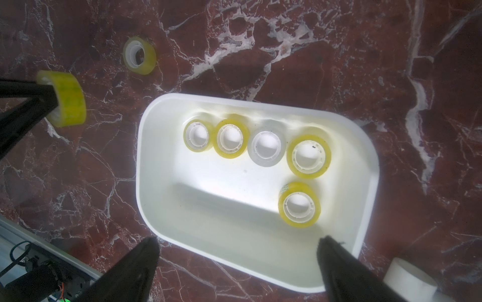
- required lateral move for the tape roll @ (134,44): Left.
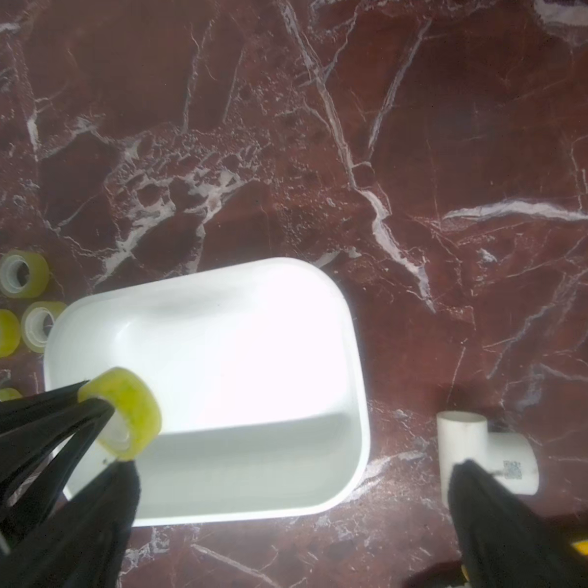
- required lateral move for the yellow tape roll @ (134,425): Left.
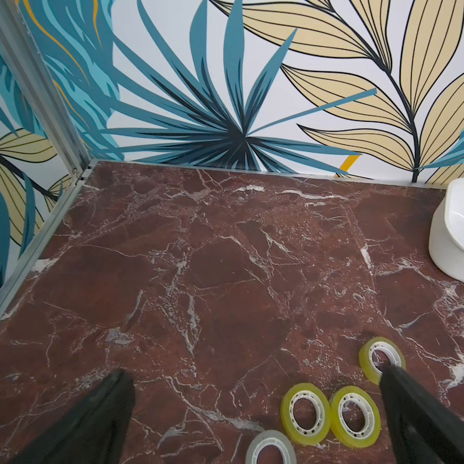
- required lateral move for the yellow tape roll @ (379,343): Right.
